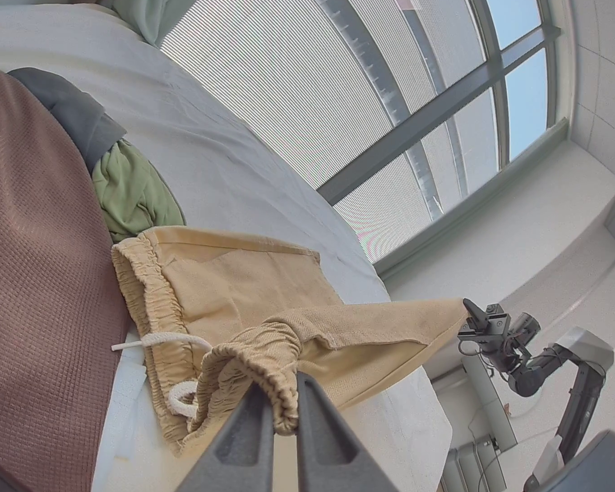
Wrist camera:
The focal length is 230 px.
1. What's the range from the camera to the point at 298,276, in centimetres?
~43.1 cm
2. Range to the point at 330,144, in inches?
~54.6 in
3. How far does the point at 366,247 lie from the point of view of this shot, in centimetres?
~202.6 cm
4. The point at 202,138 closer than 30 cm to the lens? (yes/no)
no
